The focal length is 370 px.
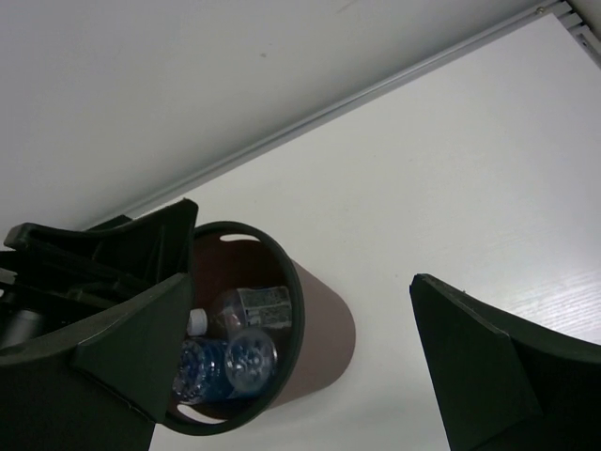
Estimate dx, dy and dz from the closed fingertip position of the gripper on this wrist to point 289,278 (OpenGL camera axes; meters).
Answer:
(-0.013, -0.022, -0.181)

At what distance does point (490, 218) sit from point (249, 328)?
1.170ft

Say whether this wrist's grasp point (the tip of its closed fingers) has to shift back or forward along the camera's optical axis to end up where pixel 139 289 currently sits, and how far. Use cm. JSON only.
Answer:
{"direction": "forward", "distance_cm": 6.8}

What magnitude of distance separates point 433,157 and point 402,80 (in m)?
0.174

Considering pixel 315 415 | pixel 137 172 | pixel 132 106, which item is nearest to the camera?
pixel 315 415

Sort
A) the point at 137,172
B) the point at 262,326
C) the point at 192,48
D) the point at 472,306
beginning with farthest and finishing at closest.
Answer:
the point at 137,172 → the point at 192,48 → the point at 262,326 → the point at 472,306

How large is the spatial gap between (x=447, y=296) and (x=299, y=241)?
1.651 feet

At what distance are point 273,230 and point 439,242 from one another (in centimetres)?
27.2

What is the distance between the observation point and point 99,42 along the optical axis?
514 millimetres

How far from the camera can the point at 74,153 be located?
0.682m

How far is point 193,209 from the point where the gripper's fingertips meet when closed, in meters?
0.152

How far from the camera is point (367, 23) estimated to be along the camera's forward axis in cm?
57.9

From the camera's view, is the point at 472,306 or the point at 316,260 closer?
the point at 472,306

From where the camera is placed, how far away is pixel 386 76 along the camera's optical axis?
2.228 ft

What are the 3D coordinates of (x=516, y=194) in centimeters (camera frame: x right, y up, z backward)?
(29.0, 5.0, -50.7)

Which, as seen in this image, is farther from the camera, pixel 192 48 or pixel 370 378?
pixel 192 48

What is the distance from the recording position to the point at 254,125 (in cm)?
72.0

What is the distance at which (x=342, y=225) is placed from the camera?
593 mm

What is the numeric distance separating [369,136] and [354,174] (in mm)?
72

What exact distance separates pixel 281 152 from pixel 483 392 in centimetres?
63.3

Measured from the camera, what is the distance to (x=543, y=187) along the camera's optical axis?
497mm

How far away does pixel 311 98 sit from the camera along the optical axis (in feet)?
2.261

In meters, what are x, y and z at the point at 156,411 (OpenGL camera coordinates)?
(-0.047, -0.056, -0.114)

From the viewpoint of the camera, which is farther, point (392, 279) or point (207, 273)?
point (392, 279)

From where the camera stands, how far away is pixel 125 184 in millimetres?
789

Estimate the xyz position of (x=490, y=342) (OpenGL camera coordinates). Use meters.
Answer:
(0.044, -0.027, -0.087)

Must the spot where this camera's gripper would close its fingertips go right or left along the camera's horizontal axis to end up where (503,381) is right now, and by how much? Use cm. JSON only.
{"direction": "right", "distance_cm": 4.7}
